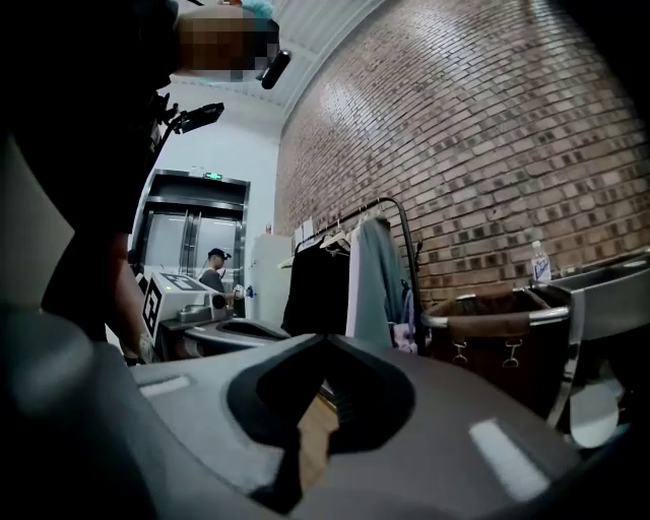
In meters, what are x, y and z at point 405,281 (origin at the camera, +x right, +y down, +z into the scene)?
(0.310, 0.085, 0.563)

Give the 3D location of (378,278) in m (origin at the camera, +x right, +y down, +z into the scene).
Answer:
(0.152, 0.055, 0.439)

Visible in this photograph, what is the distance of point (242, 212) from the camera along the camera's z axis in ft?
8.864

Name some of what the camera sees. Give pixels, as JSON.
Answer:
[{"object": "water bottle", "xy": [539, 262]}, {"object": "brick wall", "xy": [489, 131]}]

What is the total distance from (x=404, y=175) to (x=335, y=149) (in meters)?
0.910

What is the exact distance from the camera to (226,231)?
260.0 cm

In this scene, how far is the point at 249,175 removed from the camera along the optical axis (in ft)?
9.179

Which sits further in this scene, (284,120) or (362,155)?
(284,120)

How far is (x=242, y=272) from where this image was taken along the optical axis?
2.505 meters

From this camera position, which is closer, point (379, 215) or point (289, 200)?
point (379, 215)

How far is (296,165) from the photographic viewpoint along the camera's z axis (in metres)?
2.173

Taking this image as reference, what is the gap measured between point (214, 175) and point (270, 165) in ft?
4.071

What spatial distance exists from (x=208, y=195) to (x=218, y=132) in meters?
1.767

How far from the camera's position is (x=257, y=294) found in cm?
187.6

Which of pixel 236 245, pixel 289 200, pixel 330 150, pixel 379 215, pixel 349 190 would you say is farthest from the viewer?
pixel 236 245

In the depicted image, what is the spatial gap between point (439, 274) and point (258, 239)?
2016 mm

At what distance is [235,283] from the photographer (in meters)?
2.511

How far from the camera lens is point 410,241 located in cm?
54.8
